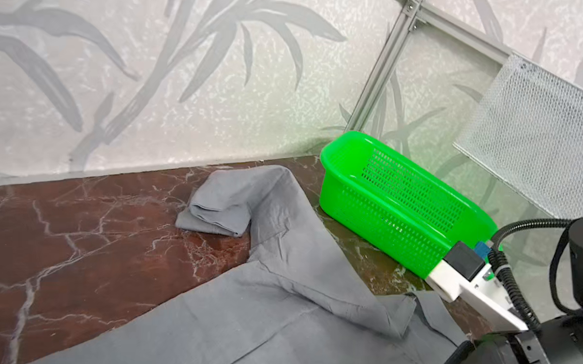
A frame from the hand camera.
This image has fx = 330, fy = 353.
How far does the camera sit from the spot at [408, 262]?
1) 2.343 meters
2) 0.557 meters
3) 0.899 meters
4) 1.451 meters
2

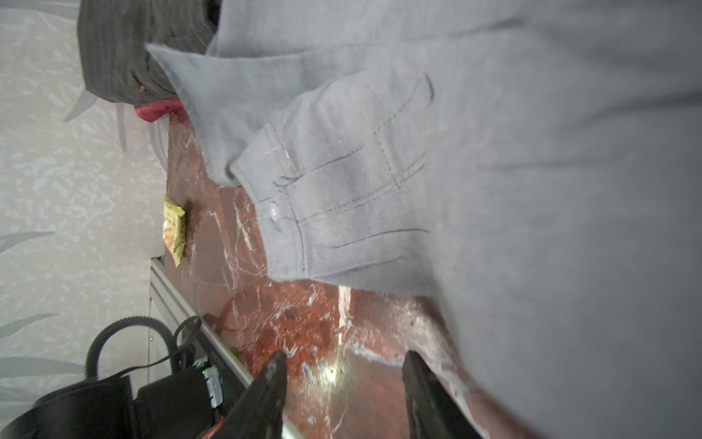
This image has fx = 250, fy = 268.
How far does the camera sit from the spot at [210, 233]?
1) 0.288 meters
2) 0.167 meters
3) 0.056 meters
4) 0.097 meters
1

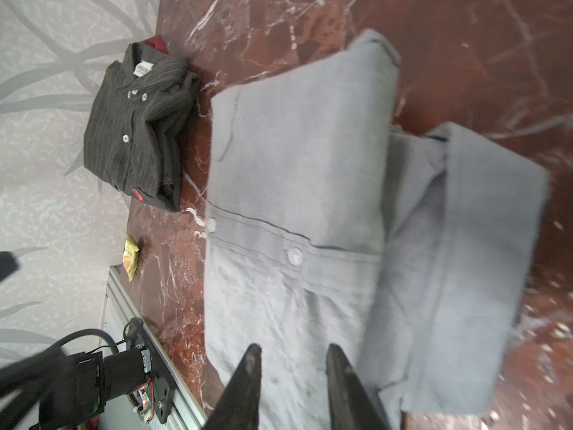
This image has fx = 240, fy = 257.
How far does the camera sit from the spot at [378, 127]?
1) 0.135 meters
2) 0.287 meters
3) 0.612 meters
1

